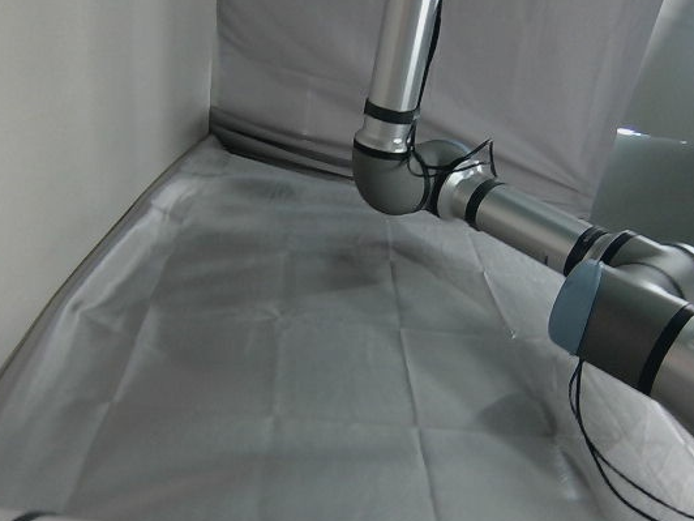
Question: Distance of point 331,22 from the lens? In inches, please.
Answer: About 51.9 in

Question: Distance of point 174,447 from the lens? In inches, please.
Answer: About 25.8 in

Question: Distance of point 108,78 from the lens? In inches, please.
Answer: About 32.5 in

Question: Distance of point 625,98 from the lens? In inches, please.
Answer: About 52.6 in

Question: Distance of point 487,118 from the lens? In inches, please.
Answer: About 54.1 in

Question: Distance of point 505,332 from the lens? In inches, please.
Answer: About 37.5 in

